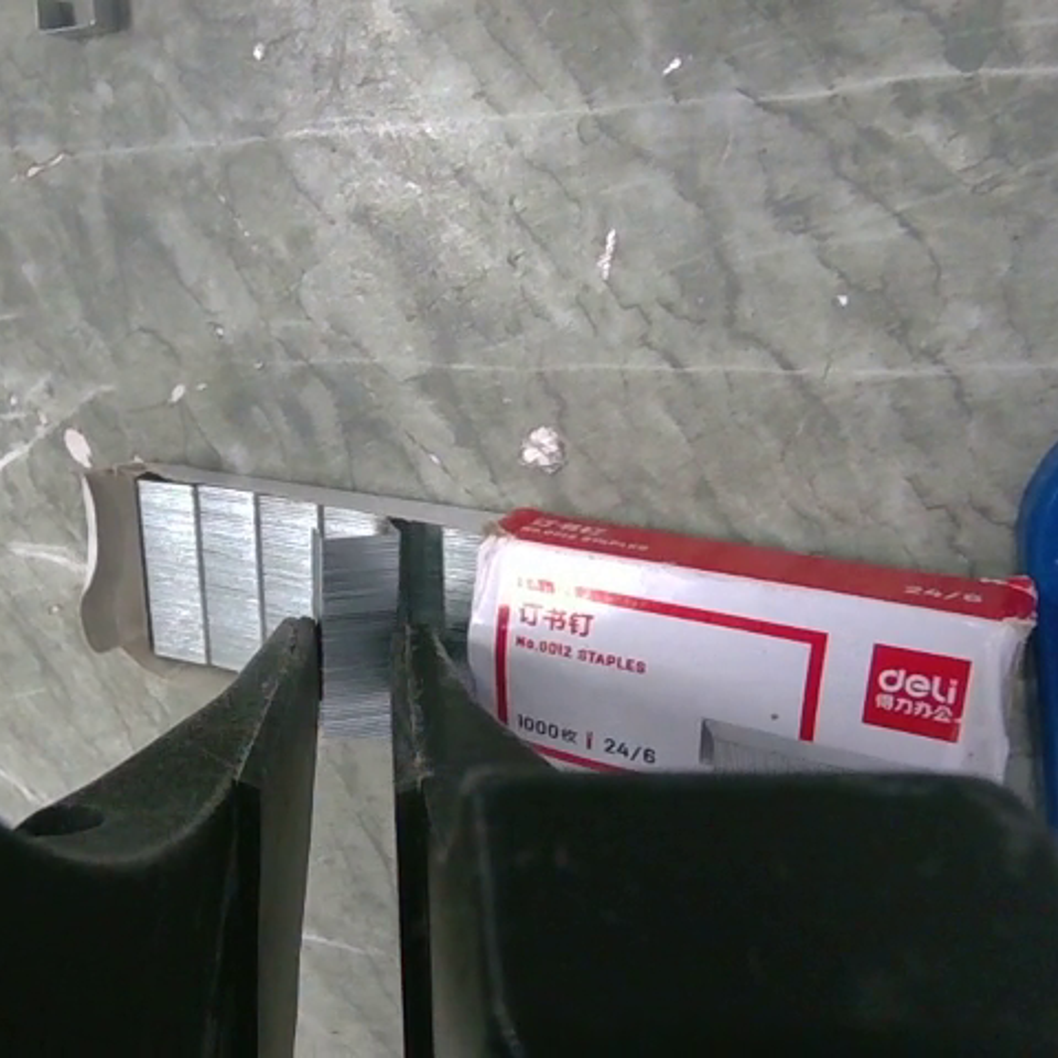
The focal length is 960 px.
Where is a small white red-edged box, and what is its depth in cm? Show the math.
Position in the image: (673, 651)
Opposite edges: (471, 627), (1008, 701)
Span in pixels = √((1008 - 471)² + (701 - 627)²) = 542 px
True span ≈ 6.5 cm
Depth = focal length × true span / span in pixels = 960 × 6.5 / 542 = 11.5 cm
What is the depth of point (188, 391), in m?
0.17
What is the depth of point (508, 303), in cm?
14.1
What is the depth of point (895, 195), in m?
0.12
